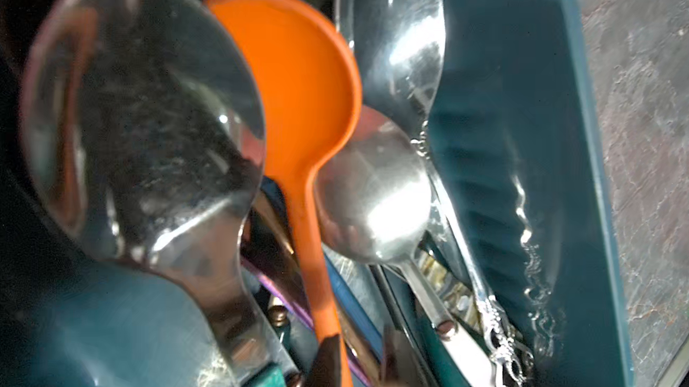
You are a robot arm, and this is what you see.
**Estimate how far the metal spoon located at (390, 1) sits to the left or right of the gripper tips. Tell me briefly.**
Approximately 0.7 cm to the right.

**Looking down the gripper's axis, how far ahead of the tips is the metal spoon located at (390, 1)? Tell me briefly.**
I'd say 3.5 cm.

